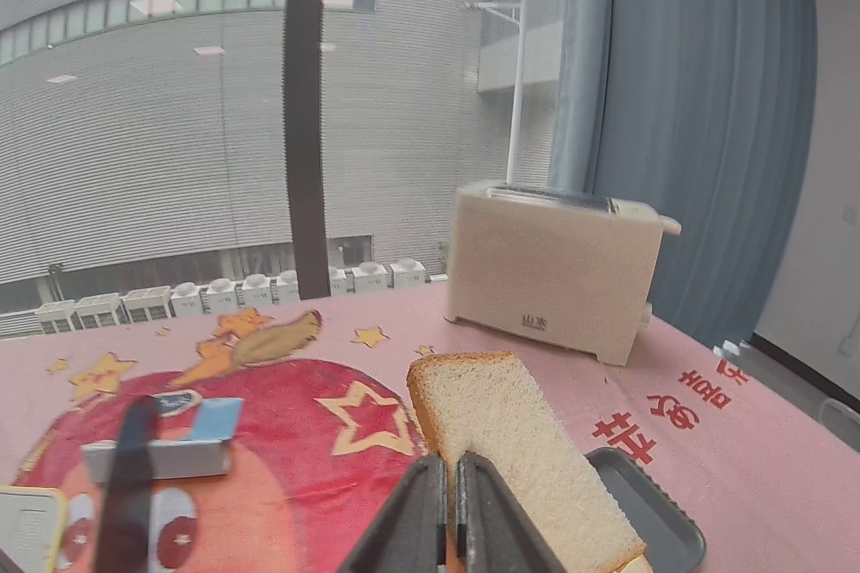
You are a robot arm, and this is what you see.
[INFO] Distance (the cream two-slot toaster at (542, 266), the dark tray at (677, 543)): 26.9 centimeters
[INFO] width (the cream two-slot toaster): 21.7 centimeters
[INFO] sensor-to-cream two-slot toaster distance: 35.0 centimeters
